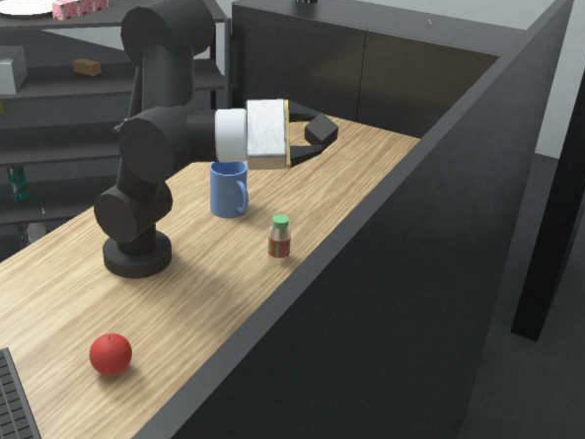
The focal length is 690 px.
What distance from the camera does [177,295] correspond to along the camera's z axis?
121.7 centimetres

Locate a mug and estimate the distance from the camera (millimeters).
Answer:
(228, 189), 1408 millimeters

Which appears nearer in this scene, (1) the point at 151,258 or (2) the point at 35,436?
(2) the point at 35,436

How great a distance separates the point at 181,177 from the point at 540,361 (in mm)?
1513

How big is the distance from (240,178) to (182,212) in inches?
5.99

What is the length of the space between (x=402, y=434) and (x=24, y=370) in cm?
63.7

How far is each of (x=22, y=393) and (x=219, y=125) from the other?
479 mm

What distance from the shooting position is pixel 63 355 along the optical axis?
1073 mm

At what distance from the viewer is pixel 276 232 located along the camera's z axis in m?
1.281

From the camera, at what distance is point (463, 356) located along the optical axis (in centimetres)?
165.3

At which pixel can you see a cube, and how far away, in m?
(321, 131), 0.966 m

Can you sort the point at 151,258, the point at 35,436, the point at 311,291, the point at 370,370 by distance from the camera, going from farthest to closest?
the point at 151,258 → the point at 35,436 → the point at 370,370 → the point at 311,291

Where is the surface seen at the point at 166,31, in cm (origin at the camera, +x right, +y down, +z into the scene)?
(-17.8, -26.6, 96.5)

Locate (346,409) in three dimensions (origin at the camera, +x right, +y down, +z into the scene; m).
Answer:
(0.062, 0.217, 0.793)

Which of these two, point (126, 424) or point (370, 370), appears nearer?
point (370, 370)

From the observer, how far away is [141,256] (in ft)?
4.102

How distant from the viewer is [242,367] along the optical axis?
485 mm

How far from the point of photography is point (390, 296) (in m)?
0.817

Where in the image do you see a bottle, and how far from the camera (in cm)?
(279, 241), 128.5 cm

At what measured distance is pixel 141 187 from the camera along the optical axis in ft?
3.835
